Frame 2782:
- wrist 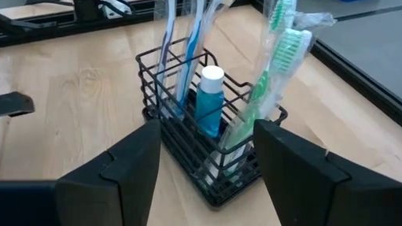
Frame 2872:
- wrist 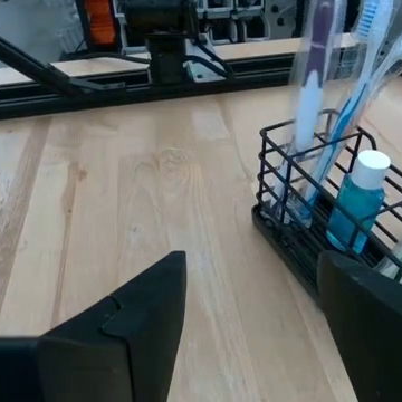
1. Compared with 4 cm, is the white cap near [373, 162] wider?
no
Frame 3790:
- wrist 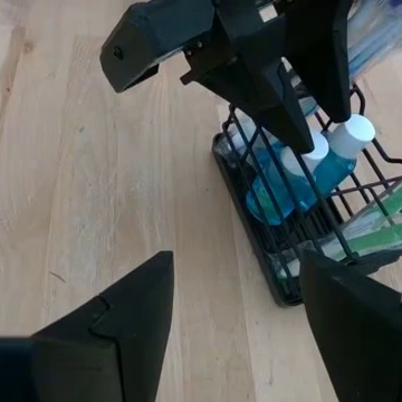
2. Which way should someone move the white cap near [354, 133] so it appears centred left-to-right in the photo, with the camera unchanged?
left
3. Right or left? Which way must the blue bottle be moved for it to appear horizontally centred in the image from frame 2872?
left
